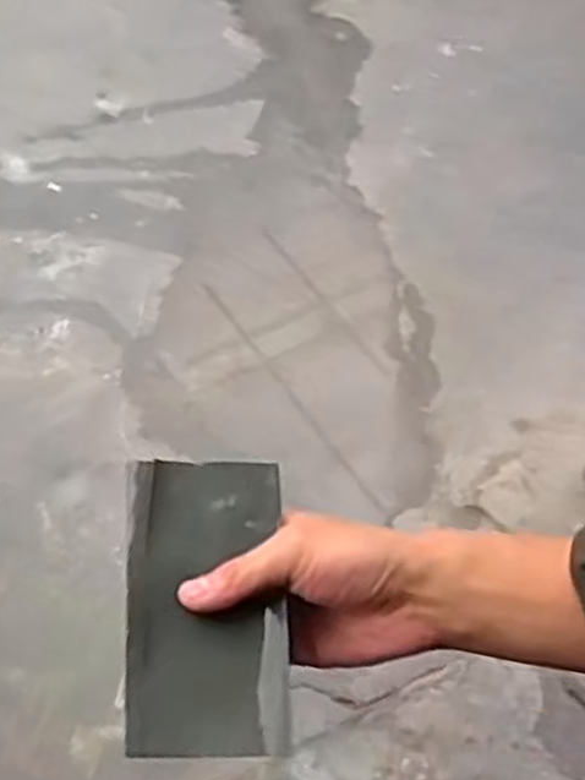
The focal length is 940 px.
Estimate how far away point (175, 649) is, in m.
0.46
